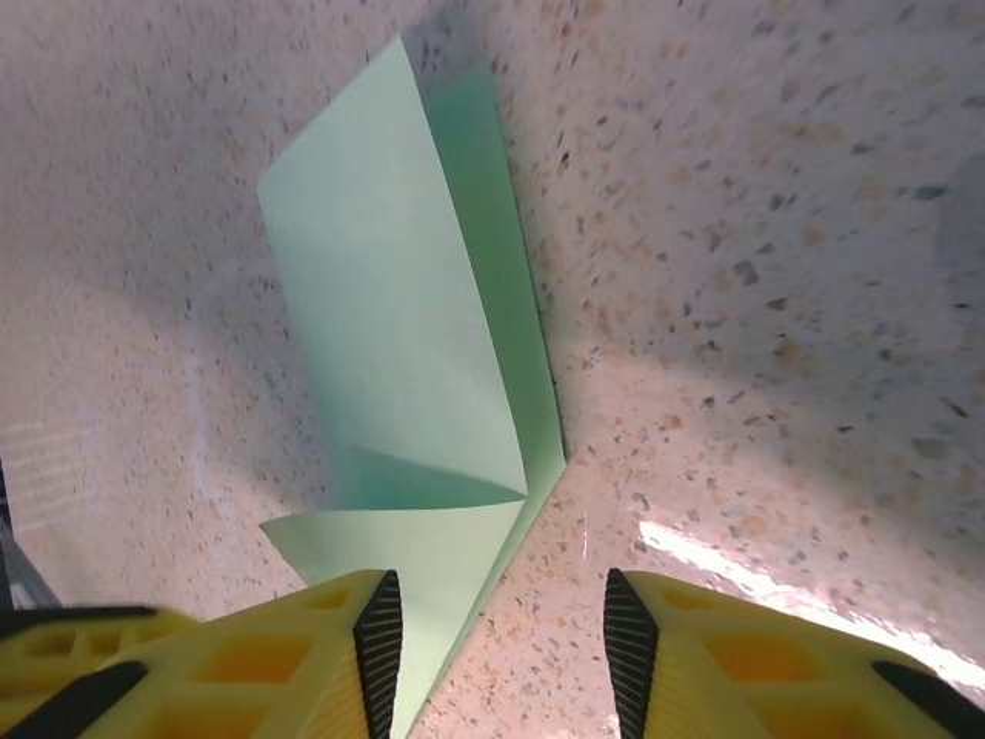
The remaining forward travel before the fingers are even with the paper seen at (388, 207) is 9.3 centimetres.
Relative to the gripper, the paper is on the left.
Measured in the wrist cam image, the paper's vertical distance from the end effector's aim line is 4.2 centimetres up.
